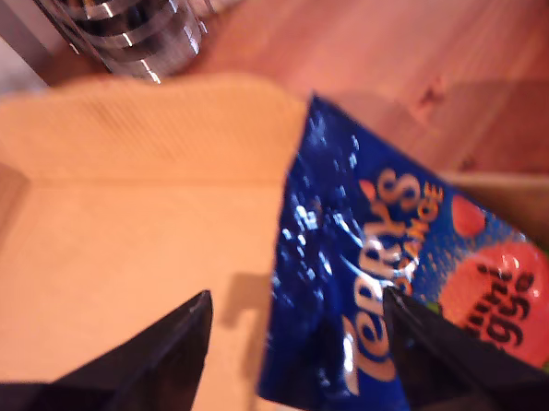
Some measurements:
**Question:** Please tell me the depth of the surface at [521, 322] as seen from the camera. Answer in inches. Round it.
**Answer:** roughly 7 in

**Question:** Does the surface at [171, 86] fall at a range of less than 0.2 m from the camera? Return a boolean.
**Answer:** true

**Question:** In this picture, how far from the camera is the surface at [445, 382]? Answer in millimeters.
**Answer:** roughly 90 mm

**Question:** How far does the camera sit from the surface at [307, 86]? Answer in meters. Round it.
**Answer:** roughly 0.31 m

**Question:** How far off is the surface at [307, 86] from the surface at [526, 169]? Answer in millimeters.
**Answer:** roughly 154 mm

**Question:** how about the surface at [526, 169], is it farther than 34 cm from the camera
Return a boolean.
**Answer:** false

